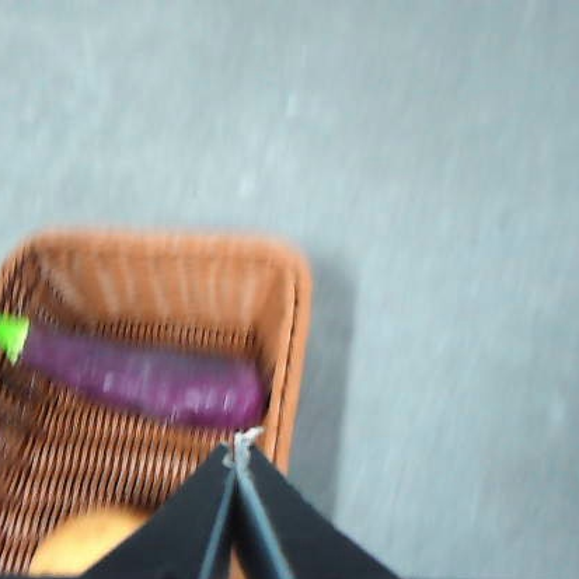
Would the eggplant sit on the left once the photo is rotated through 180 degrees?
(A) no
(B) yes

(A)

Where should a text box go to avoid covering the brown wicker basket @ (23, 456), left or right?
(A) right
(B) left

(A)

